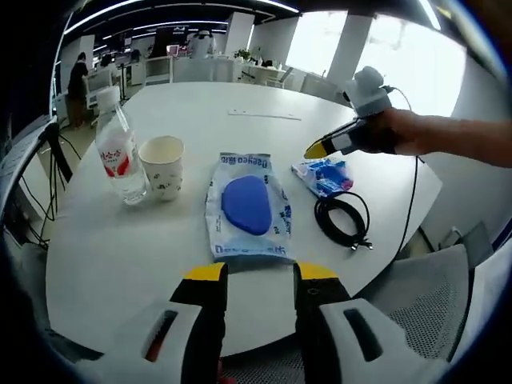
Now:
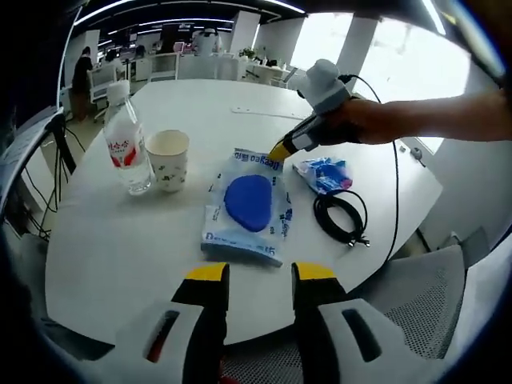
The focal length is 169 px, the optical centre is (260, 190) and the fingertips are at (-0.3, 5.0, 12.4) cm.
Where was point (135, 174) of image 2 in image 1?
[130, 183]
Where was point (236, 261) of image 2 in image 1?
[237, 267]
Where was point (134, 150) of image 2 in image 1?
[126, 158]
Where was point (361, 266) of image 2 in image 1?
[364, 268]
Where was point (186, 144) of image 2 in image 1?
[180, 151]
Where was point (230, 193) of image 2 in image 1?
[226, 197]
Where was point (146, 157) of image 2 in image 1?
[140, 165]
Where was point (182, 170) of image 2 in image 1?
[178, 178]
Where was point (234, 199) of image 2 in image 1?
[232, 204]
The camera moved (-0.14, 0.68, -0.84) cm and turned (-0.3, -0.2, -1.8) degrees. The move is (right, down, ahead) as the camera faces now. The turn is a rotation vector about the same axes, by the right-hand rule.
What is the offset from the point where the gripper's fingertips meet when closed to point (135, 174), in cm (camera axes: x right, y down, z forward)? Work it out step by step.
In image 1: (130, 183)
Lens distortion: too large to triangulate
Depth: about 19.6 cm
Right of the camera: about -18.2 cm
Down from the camera: about -2.3 cm
Offset = (right, down, depth) - fingertips = (-18.2, -2.3, 19.6) - (-0.3, 5.0, 12.4) = (-17.9, -7.3, 7.2) cm
Is that point where the fingertips would close? no
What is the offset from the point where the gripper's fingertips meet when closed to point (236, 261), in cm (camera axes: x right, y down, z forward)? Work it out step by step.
In image 1: (237, 267)
Lens distortion: small
With the camera's turn undone = (237, 267) rotated by (0.3, 0.2, 1.8) degrees = (235, 265)
Disparity in y = 265 - 261 = 4 px, too small to triangulate
Depth: about 20.0 cm
Right of the camera: about -3.1 cm
Down from the camera: about 9.0 cm
Offset = (right, down, depth) - fingertips = (-3.1, 9.0, 20.0) - (-0.3, 5.0, 12.4) = (-2.8, 4.0, 7.6) cm
Is that point where the fingertips would close? no
